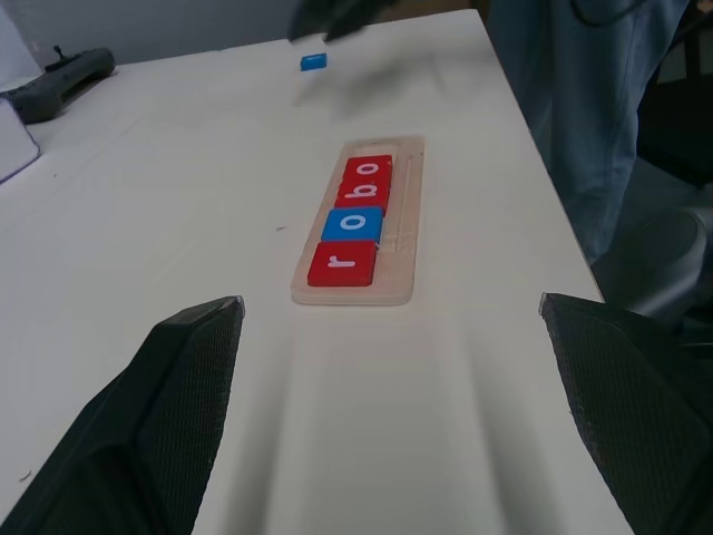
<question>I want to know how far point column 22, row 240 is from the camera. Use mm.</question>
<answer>314</answer>
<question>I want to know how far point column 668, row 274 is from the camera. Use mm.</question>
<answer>330</answer>
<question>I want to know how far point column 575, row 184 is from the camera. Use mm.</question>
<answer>800</answer>
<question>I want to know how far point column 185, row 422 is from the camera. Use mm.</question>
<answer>71</answer>
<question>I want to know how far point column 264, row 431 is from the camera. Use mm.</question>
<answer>167</answer>
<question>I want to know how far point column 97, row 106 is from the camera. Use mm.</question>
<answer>531</answer>
